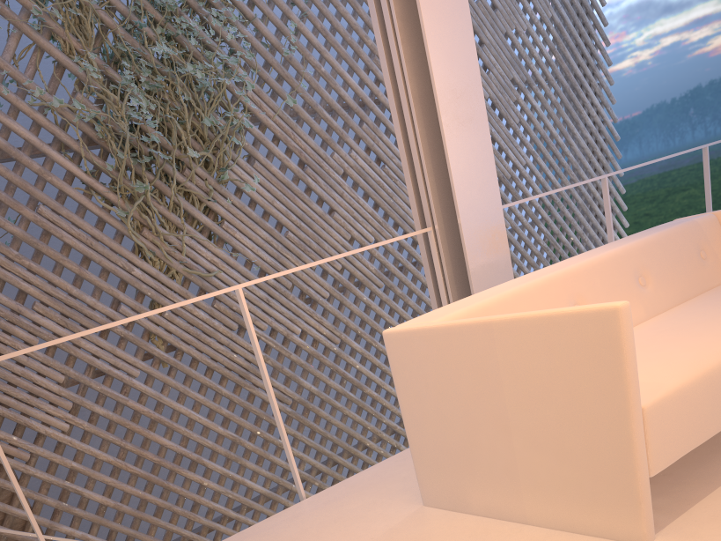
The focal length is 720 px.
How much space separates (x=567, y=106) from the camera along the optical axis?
5.25 m

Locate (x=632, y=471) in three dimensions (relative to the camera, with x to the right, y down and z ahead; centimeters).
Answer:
(39, 27, 100)

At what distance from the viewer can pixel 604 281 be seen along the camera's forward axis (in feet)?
5.14

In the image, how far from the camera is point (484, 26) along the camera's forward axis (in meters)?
4.70

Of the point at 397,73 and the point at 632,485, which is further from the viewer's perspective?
the point at 397,73

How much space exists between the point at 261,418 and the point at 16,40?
158 cm

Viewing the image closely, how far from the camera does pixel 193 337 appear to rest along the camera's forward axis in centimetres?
324

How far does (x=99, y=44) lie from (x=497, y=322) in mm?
2459

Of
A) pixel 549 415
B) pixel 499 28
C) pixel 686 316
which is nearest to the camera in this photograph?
pixel 549 415

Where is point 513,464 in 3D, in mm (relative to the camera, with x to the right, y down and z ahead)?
(255, 303, 1176)

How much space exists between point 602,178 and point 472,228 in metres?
0.69

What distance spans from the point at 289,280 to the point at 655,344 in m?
2.38

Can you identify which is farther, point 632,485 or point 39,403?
point 39,403

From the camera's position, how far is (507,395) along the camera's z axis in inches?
45.7

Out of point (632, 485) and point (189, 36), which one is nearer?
point (632, 485)

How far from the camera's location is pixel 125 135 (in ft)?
10.0

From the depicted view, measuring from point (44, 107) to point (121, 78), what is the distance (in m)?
0.31

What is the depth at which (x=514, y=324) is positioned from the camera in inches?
44.3

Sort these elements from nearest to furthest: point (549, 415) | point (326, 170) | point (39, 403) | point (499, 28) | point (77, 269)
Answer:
1. point (549, 415)
2. point (39, 403)
3. point (77, 269)
4. point (326, 170)
5. point (499, 28)

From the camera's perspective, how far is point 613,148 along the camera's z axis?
5631mm

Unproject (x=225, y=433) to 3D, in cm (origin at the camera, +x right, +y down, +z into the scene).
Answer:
(-59, 66, 312)

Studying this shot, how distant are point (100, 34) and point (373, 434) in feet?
6.64

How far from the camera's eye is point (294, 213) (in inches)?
142
